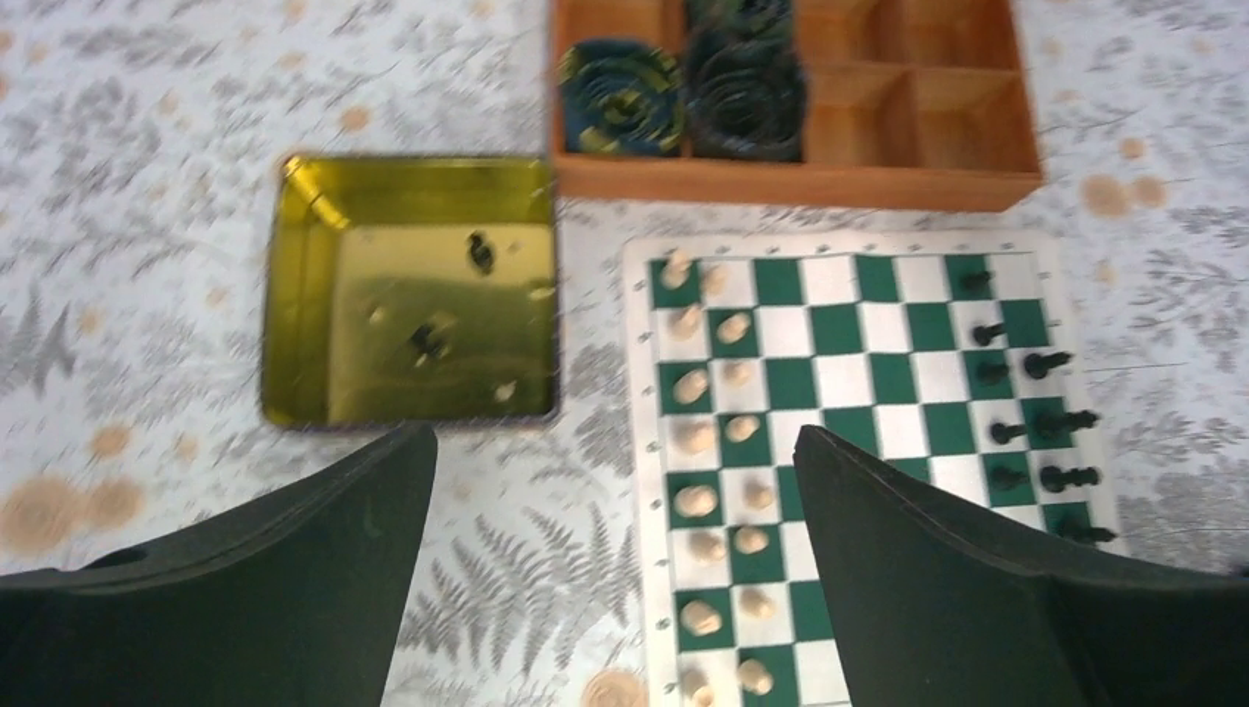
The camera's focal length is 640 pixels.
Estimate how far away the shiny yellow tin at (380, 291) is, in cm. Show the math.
Actual size: about 17.5 cm
Endpoints: (268, 291), (556, 291)
Size in the image = 556 - 268 = 288 px
Depth = focal length * actual size / size in the image = 640 * 17.5 / 288 = 38.9 cm
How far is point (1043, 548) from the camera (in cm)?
7.8
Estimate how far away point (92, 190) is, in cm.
42.3
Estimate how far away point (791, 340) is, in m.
0.443
